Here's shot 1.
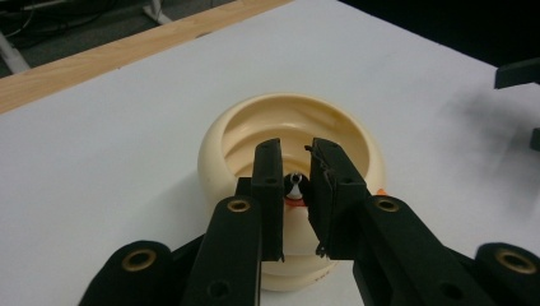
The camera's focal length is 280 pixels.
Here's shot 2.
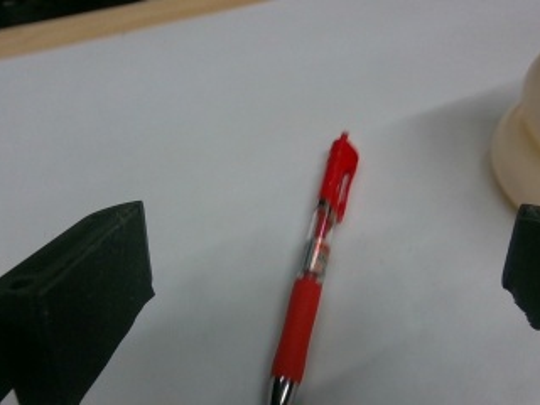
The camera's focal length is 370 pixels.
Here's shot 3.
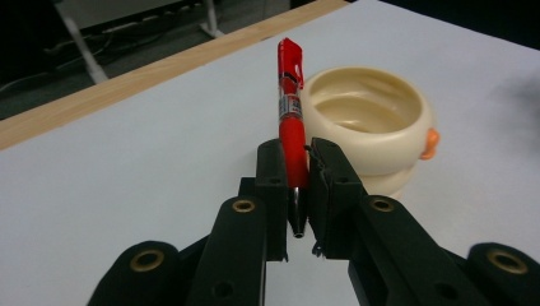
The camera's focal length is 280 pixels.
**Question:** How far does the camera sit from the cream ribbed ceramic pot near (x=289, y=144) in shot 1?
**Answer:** approximately 7.9 inches

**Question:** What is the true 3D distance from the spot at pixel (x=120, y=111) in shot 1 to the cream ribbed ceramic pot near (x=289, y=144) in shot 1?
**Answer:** approximately 7.8 inches

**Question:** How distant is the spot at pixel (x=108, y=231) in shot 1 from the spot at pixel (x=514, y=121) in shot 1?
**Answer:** approximately 17.5 inches

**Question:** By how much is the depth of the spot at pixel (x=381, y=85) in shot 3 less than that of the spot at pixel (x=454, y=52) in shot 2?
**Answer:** 1.5 inches

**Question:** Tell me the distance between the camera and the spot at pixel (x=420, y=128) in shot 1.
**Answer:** approximately 12.3 inches

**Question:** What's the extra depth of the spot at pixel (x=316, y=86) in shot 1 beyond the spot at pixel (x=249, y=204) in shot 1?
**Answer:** approximately 10.7 inches

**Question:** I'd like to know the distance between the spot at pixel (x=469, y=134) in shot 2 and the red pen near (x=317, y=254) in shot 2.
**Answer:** approximately 5.1 inches

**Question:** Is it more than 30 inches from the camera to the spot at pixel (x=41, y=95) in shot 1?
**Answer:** no

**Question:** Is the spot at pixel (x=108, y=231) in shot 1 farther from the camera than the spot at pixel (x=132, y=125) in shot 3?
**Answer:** no

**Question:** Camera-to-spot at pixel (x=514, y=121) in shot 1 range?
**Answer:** approximately 13.0 inches

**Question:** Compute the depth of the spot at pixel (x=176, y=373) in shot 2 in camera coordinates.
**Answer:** approximately 5.6 inches

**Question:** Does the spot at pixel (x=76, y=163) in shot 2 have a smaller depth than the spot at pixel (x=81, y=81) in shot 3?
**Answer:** yes

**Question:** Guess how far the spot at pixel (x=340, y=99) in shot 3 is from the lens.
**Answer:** approximately 9.7 inches

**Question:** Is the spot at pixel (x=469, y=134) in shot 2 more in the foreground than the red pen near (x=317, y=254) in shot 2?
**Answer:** no

